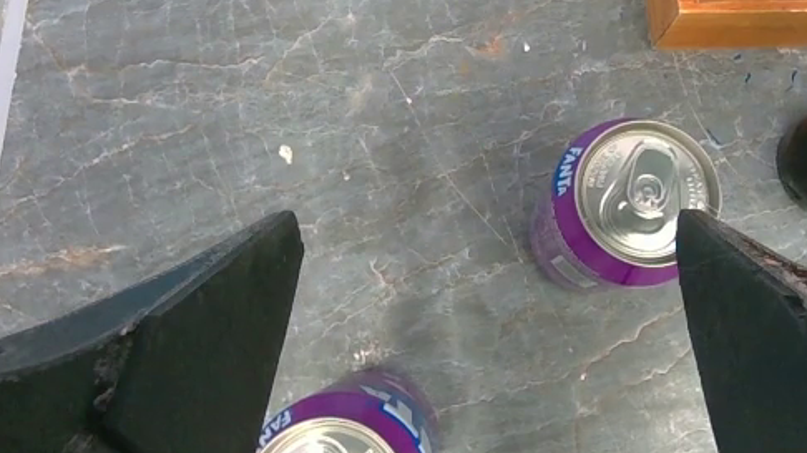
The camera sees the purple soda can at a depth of 23.2 cm.
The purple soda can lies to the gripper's right.
